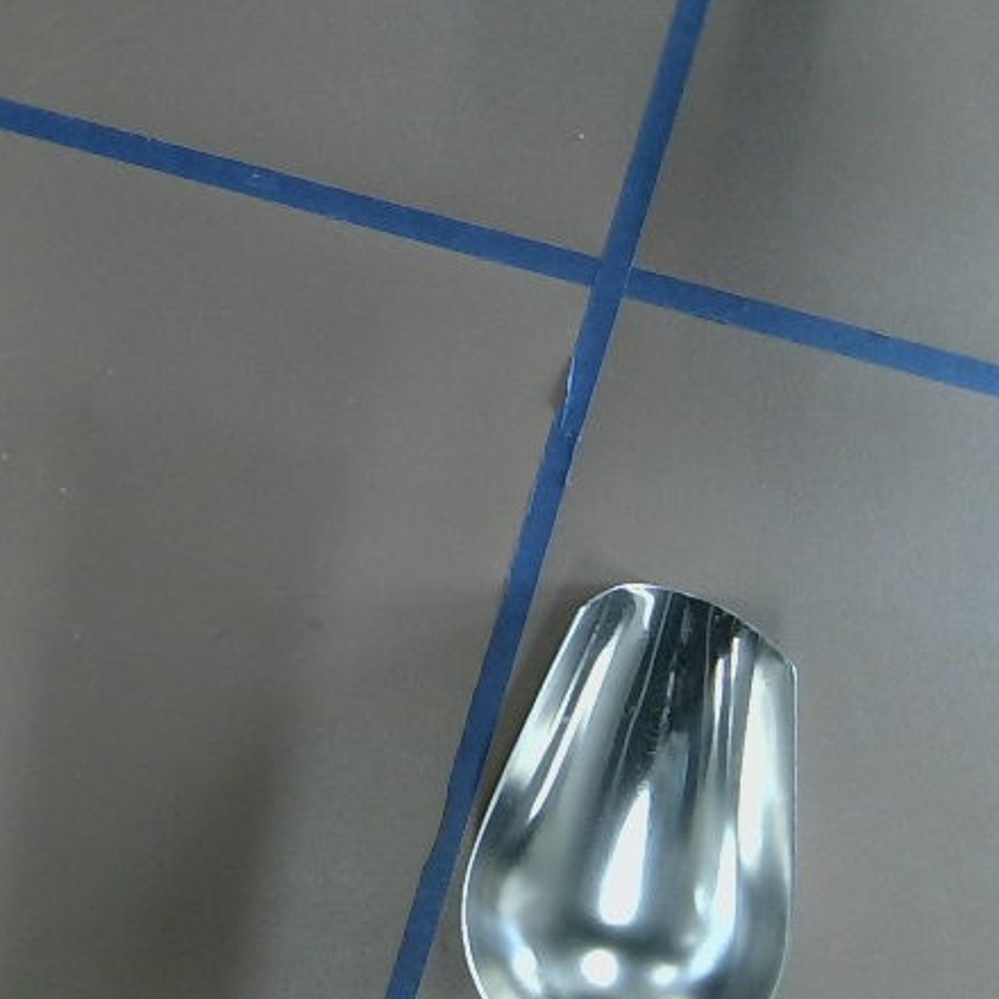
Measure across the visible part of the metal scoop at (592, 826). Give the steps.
Real size ≈ 9.8 cm
Edge pixels: (480, 826), (793, 826)
Apparent size = 793 - 480 = 313 px
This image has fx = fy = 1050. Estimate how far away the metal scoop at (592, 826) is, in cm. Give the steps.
Depth = focal length · real size / apparent size = 1050 · 9.8 / 313 = 32.9 cm
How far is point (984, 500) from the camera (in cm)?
33.9
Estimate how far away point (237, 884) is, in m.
0.357
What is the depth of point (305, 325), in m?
0.350
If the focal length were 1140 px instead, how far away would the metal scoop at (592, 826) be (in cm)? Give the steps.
Depth = focal length · real size / apparent size = 1140 · 9.8 / 313 = 35.7 cm
